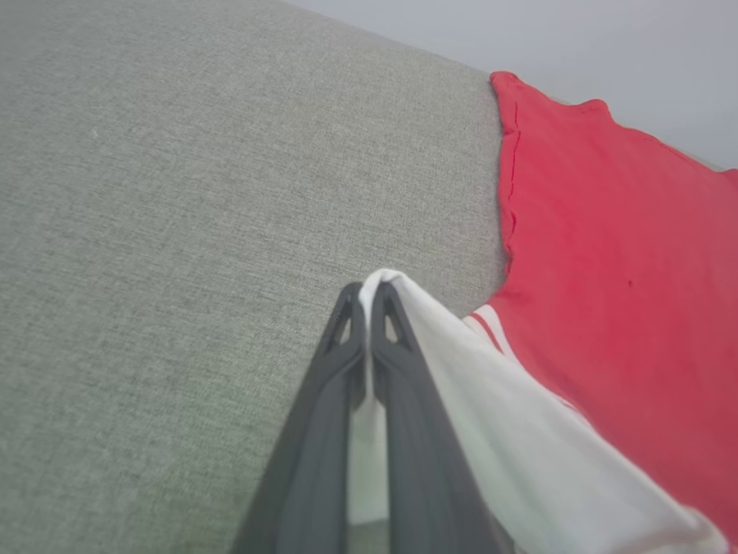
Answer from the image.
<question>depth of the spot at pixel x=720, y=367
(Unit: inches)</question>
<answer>7.3 inches</answer>
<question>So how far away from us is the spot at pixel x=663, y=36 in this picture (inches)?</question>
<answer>16.6 inches</answer>
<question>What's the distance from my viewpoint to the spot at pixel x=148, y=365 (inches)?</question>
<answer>5.3 inches</answer>
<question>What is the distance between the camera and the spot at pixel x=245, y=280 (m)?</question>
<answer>0.158 meters</answer>
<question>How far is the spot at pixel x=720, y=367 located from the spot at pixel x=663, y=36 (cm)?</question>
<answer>45.4 centimeters</answer>
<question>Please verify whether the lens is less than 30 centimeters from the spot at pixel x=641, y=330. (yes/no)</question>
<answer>yes</answer>
